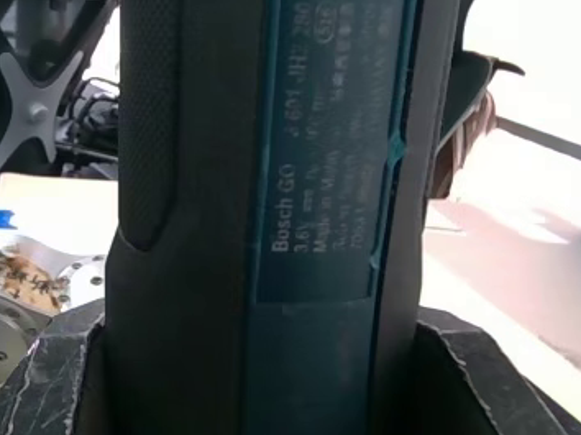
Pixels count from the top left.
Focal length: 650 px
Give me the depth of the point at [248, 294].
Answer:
62 mm
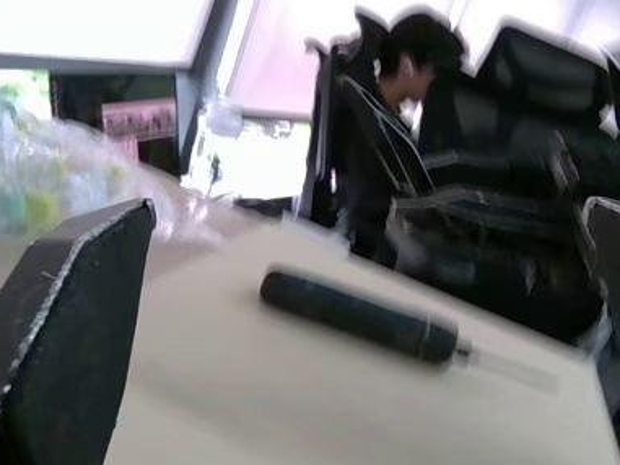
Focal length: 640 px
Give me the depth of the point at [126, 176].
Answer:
655 mm
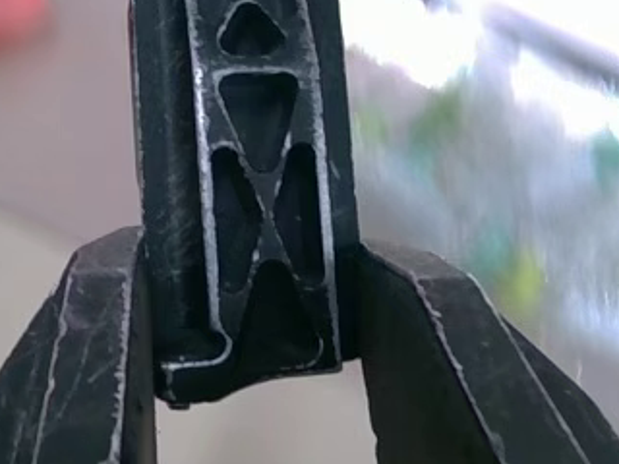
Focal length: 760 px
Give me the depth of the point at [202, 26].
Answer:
91 mm
